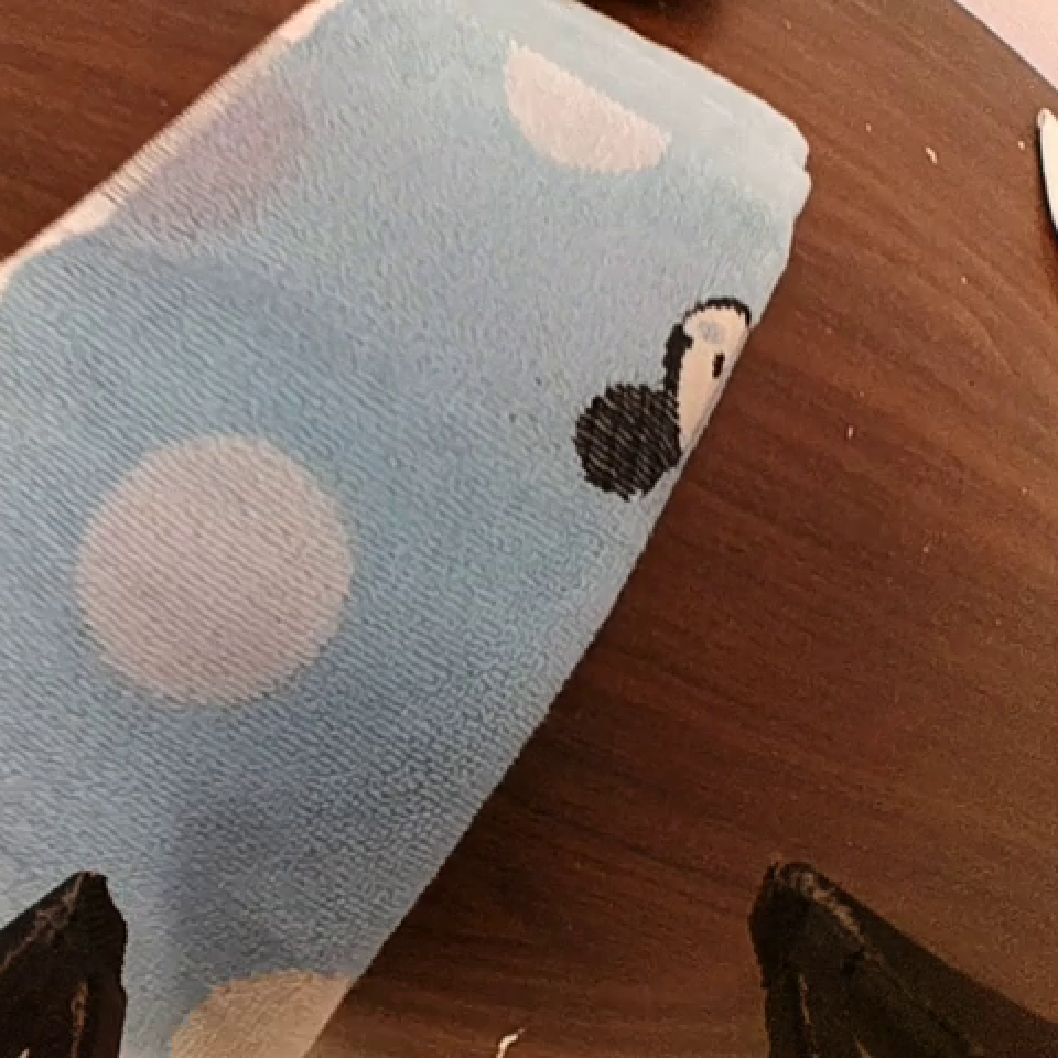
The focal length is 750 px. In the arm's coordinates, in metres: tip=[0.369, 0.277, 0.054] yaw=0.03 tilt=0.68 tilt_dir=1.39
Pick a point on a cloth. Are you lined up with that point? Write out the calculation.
Cloth: pixel (206, 571)
Where the gripper would land if it went straight down: (407, 869)
Error right in the image ≈ -0.037 m
Error up in the image ≈ 0.055 m
Image right, in the arm's axes = (cos(yaw), sin(yaw)) = (cos(0.03), sin(0.03)) = (1.000, 0.030)
Image up, in the arm's axes = (-sin(yaw), cos(yaw)) = (-0.030, 1.000)
Move = error right × image right + error up × image up = -0.037 × (1.000, 0.030) + 0.055 × (-0.030, 1.000) = (-0.039, 0.054) m
Goal = tip + move = (0.369, 0.277) + (-0.039, 0.054) = (0.330, 0.331) m
Length of the move = √((-0.039)² + 0.054²) = 0.067 m
Lined up (within 0.02 m)? 0.067 ≥ 0.02, so no
